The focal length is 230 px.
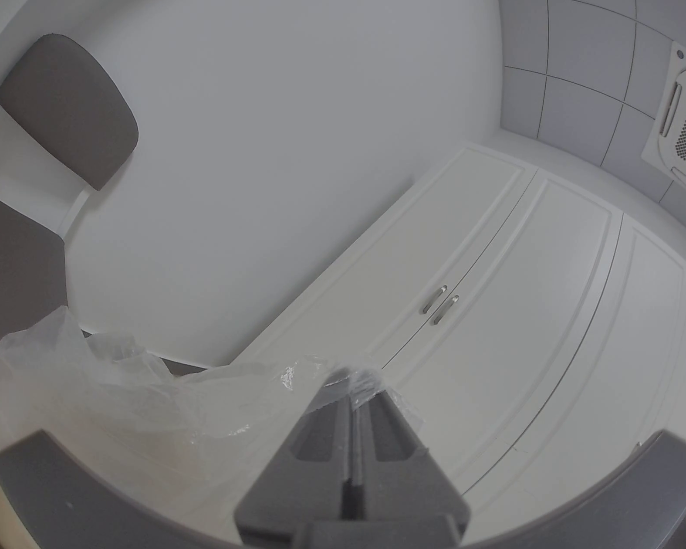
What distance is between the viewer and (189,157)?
510mm

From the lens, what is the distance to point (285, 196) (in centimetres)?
78.8

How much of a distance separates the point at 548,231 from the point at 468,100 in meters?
1.091

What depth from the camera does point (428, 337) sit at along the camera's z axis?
599 millimetres

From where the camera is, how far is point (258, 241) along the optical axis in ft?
2.718

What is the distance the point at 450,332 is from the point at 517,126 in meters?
2.143

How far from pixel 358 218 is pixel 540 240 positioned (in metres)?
0.793

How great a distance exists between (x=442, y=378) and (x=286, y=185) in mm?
789

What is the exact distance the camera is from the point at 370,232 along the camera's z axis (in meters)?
0.843

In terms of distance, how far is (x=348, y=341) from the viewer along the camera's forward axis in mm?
683

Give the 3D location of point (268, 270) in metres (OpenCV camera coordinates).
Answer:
(-0.320, -0.016, 0.942)

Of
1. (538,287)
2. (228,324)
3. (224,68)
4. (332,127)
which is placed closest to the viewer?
(224,68)

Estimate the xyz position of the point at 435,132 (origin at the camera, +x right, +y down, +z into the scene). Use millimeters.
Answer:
(522, -798, 1068)

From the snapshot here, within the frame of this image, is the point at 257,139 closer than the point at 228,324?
Yes

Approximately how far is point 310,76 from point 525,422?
116.1 centimetres

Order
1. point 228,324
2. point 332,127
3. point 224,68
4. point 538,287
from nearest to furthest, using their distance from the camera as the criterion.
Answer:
point 224,68, point 538,287, point 332,127, point 228,324

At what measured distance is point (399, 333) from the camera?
63.6 cm

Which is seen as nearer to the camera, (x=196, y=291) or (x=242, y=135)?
(x=242, y=135)

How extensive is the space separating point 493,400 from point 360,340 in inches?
16.02

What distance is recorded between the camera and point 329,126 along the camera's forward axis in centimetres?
71.4

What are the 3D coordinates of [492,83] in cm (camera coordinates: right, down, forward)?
(109.2, -138.5, 109.4)

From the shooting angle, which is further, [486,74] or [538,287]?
[486,74]

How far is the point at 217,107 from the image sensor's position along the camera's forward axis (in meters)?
0.472
